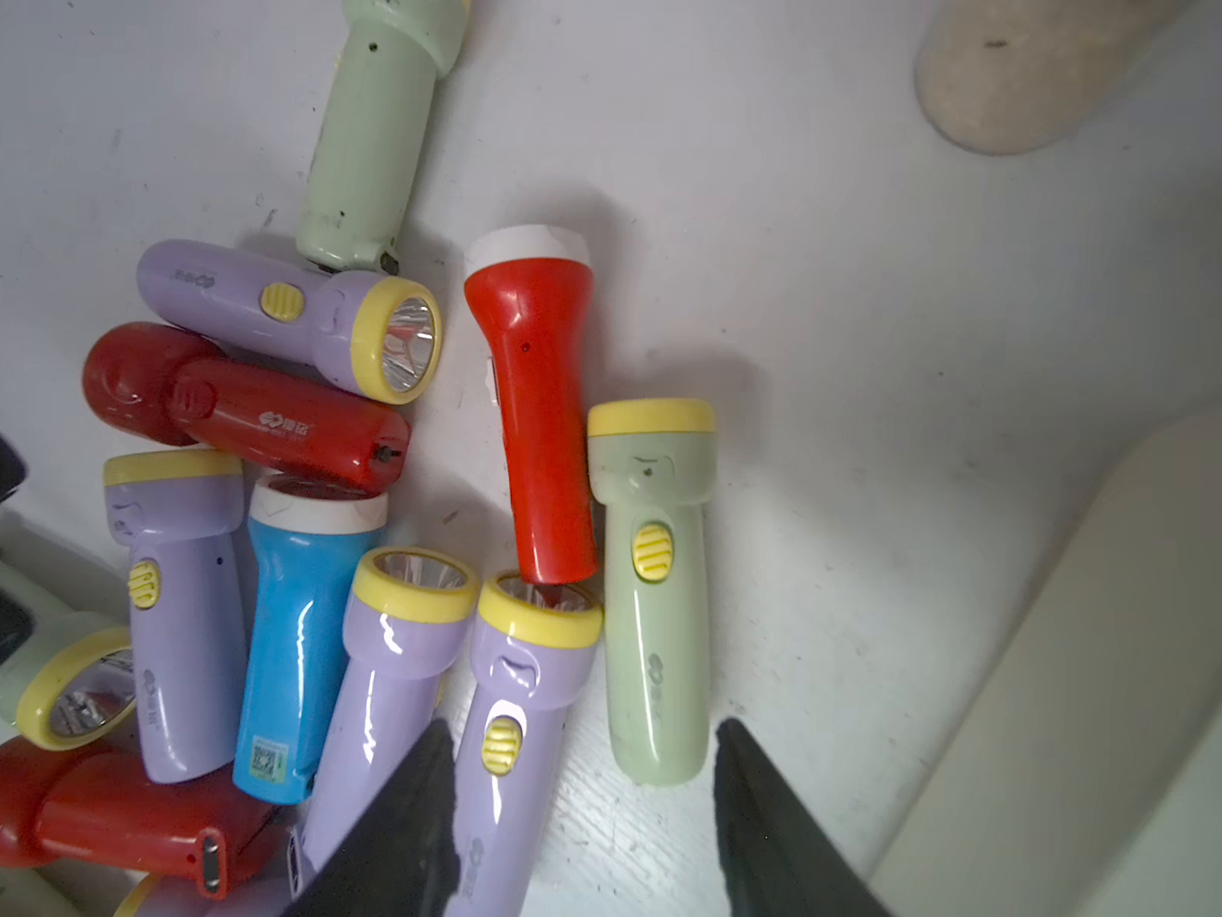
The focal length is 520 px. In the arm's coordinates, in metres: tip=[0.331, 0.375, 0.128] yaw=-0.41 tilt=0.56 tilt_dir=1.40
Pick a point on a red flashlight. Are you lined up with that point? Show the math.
Red flashlight: pixel (531, 281)
Going straight down, the gripper lands at: (623, 636)
Gap right in the picture ≈ -0.030 m
Gap up in the picture ≈ 0.111 m
Picture right, in the arm's axes = (cos(yaw), sin(yaw)) = (cos(-0.41), sin(-0.41)) = (0.917, -0.399)
Picture up, in the arm's axes = (-sin(yaw), cos(yaw)) = (0.399, 0.917)
Move = gap right × picture right + gap up × picture up = -0.030 × (0.917, -0.399) + 0.111 × (0.399, 0.917) = (0.017, 0.114) m
New position = tip + move = (0.331, 0.375) + (0.017, 0.114) = (0.348, 0.489) m
Distance to move = √(0.017² + 0.114²) = 0.115 m
Lined up (within 0.02 m)? 0.115 ≥ 0.02, so no
